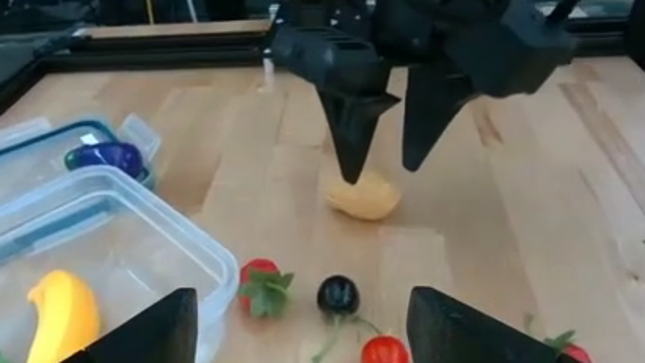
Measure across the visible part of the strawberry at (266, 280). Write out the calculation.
Real size ≈ 3.5 cm
Edges: (263, 315), (268, 259)
Size in the image = √((268 - 263)² + (315 - 259)²) = 56 px
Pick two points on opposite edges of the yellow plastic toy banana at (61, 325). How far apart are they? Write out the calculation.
Real size ≈ 3.3 cm
Edges: (38, 324), (99, 327)
Size in the image = √((99 - 38)² + (327 - 324)²) = 61 px
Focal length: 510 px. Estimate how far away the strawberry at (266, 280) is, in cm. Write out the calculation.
Distance from the camera = focal length × real size / size in the image = 510 × 3.5 / 56 = 31.9 cm
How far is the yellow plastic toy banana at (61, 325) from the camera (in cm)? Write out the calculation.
Distance from the camera = focal length × real size / size in the image = 510 × 3.3 / 61 = 27.6 cm
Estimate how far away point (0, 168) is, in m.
0.484
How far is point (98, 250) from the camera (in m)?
0.377
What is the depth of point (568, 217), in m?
0.365
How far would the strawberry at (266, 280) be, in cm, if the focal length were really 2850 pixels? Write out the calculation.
Distance from the camera = focal length × real size / size in the image = 2850 × 3.5 / 56 = 178.1 cm
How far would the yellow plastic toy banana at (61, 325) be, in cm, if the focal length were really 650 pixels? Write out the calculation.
Distance from the camera = focal length × real size / size in the image = 650 × 3.3 / 61 = 35.2 cm
